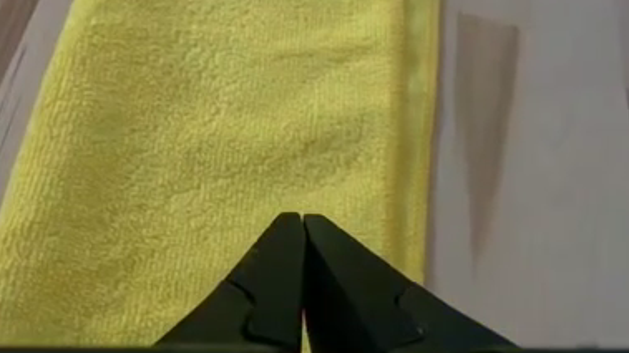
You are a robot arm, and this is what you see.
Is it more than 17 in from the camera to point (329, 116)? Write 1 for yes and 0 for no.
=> 0
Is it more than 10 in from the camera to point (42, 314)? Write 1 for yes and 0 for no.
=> 0
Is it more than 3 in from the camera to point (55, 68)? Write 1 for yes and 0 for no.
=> 1
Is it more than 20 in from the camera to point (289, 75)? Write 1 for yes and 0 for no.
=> 0
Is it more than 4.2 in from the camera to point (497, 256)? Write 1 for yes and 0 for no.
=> 1
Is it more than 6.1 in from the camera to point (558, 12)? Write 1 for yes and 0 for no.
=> 1
